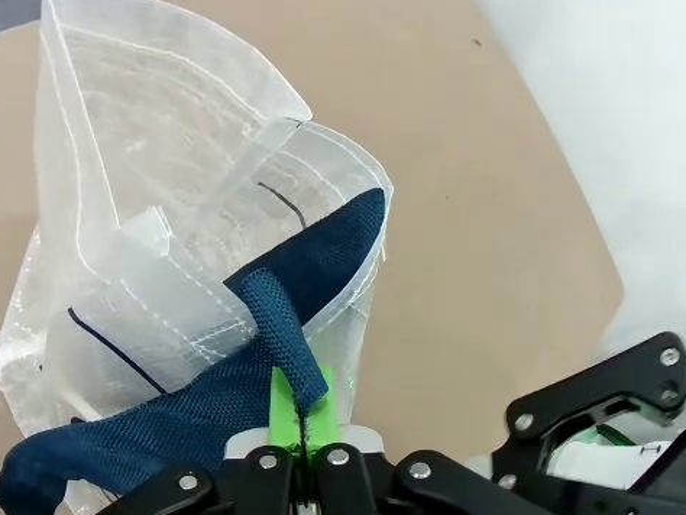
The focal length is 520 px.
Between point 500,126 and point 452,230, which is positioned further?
point 500,126

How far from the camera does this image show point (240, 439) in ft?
0.39

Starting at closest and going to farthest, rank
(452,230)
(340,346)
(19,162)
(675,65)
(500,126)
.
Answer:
1. (340,346)
2. (19,162)
3. (452,230)
4. (500,126)
5. (675,65)

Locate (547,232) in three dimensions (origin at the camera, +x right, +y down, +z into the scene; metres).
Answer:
(0.272, -0.034, 0.660)

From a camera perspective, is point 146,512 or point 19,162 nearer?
point 146,512

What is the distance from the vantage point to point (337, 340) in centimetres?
15.3

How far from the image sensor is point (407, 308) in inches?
19.09

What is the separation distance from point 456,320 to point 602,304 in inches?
12.92

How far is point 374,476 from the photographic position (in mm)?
103

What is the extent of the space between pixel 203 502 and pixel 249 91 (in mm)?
155

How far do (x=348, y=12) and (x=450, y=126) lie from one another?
0.18 metres

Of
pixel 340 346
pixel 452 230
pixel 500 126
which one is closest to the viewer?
pixel 340 346

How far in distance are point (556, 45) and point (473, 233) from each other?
94.2cm

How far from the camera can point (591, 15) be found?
3.668 ft

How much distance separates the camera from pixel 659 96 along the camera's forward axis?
3.526 feet

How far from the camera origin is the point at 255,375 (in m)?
0.14

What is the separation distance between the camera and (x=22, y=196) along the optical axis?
12.49 inches

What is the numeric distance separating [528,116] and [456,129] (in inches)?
7.38

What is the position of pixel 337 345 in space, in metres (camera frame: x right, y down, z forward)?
(-0.001, 0.026, 0.153)

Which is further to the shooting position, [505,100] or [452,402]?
[505,100]

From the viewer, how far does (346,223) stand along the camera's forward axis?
0.504 feet

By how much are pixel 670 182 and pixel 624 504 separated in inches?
50.65

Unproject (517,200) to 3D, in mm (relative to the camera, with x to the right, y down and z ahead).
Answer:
(221, -72, 638)
